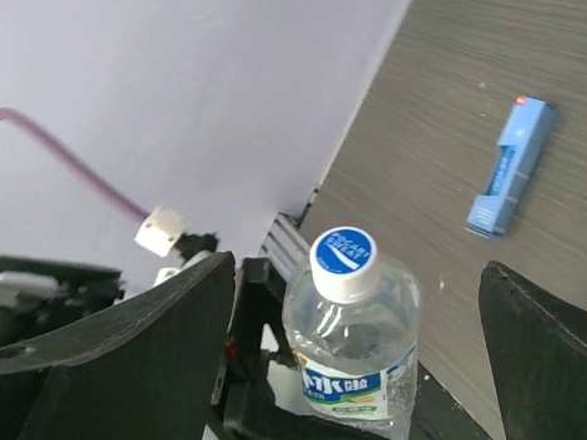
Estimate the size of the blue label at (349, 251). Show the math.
Real size ≈ 2.4 cm
Opposite edges: (317, 251), (370, 251)
Apparent size = 370 - 317 = 53 px
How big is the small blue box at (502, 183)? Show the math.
Real size ≈ 16.6 cm
Opposite edges: (480, 235), (540, 100)
Apparent size = sqrt((540 - 480)^2 + (235 - 100)^2) = 148 px
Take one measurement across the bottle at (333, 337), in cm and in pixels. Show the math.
Real size ≈ 6.3 cm
Opposite edges: (287, 335), (416, 341)
Apparent size = sqrt((416 - 287)^2 + (341 - 335)^2) = 129 px
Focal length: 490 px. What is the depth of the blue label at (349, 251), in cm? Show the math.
Distance from the camera = focal length * real size / apparent size = 490 * 2.4 / 53 = 22.2 cm
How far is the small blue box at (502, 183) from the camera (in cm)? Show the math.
Distance from the camera = focal length * real size / apparent size = 490 * 16.6 / 148 = 55.0 cm
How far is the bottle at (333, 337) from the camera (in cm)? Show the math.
Distance from the camera = focal length * real size / apparent size = 490 * 6.3 / 129 = 23.9 cm
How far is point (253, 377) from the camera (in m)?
0.296
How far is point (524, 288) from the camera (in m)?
0.115
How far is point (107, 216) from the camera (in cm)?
76.0
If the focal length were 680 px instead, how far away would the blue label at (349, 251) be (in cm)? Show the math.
Distance from the camera = focal length * real size / apparent size = 680 * 2.4 / 53 = 30.8 cm
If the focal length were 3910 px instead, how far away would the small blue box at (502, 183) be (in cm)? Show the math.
Distance from the camera = focal length * real size / apparent size = 3910 * 16.6 / 148 = 438.6 cm
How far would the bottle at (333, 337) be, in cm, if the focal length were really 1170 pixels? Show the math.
Distance from the camera = focal length * real size / apparent size = 1170 * 6.3 / 129 = 57.1 cm
